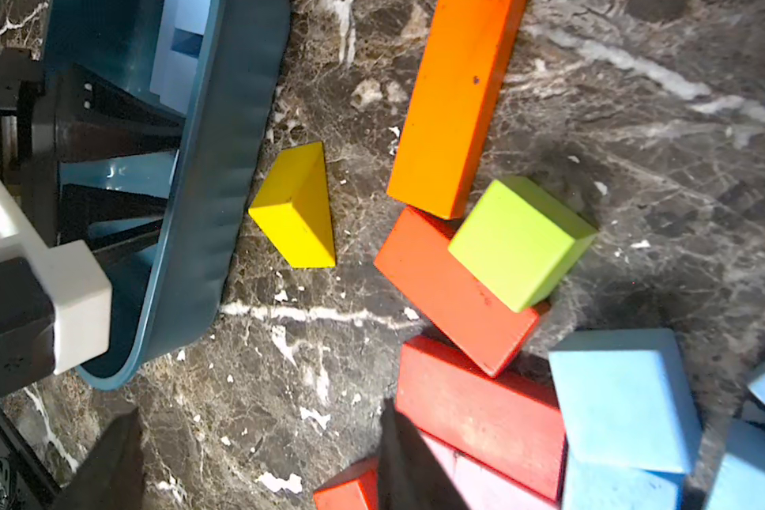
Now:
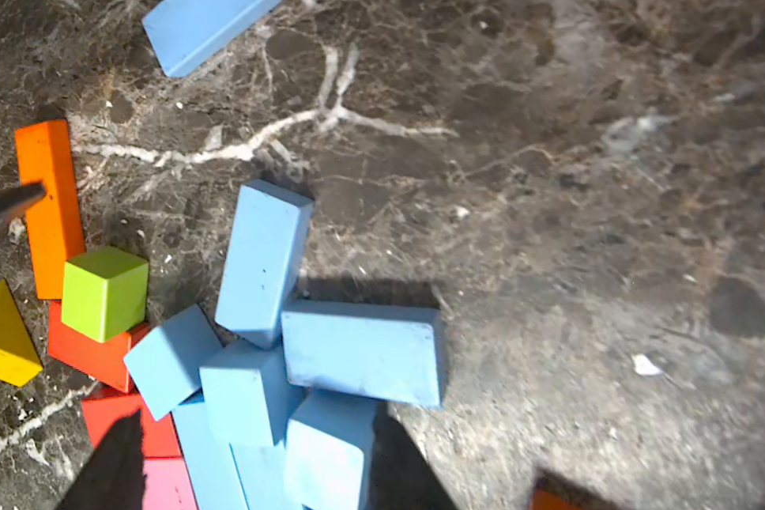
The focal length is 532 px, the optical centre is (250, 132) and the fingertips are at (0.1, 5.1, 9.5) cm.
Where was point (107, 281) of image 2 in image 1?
[570, 242]
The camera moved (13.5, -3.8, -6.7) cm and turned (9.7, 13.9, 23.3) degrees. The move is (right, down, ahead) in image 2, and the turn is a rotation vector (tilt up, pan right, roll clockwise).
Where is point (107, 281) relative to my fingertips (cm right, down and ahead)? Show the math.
In image 1: (570, 242)
Lens distortion: small
Corrected for the turn = (570, 242) rotated by (-9.7, -13.9, -23.3) degrees = (455, 217)
Parallax in x = 455 - 107 = 348 px
Pixels from centre = 455 - 250 = 205 px
Depth = (focal length · move right - pixels from centre · move ahead) / parallax = (532 · 13.5 - 205 · (-6.7)) / 348 = (7182 - (-1373.5)) / 348 = 8555.5 / 348 = 24.6 cm
Right of the camera ≈ -6.6 cm
Down from the camera ≈ 6.4 cm
From the fingertips = (right, down, depth) - fingertips = (-6.6, 6.4, 24.6) - (0.1, 5.1, 9.5) = (-6.7, 1.3, 15.1) cm
Is that point where the fingertips would close? no
